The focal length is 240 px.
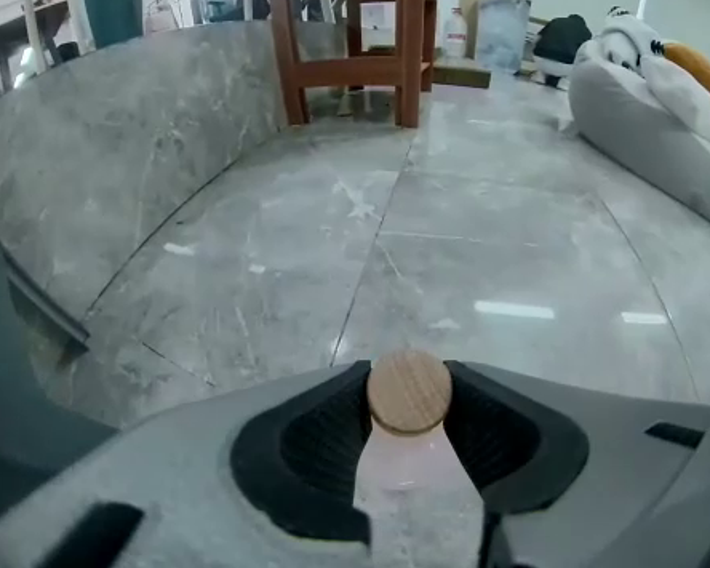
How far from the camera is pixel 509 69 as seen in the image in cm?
151.5

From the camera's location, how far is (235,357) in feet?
0.77

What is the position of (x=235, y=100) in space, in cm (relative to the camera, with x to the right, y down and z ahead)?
(-29.1, -39.9, 43.5)

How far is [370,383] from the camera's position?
10.4 centimetres

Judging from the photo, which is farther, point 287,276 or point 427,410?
point 287,276

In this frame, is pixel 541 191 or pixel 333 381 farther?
pixel 541 191

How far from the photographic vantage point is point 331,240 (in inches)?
12.29

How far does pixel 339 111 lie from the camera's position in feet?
2.21

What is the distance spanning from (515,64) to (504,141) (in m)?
2.41

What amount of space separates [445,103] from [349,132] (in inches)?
18.72

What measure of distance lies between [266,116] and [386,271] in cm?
57.3

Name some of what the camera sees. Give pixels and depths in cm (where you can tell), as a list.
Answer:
- clear bottle [410, 455]
- round wooden cap [410, 392]: 10.0 cm
- white beanbag [662, 127]

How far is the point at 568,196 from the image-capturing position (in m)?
0.31

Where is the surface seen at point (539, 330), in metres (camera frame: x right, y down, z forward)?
(0.181, 0.054, 0.198)

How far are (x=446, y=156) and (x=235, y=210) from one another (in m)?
0.42

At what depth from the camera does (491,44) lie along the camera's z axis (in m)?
1.39

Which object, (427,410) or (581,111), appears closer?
(427,410)

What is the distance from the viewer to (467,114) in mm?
608
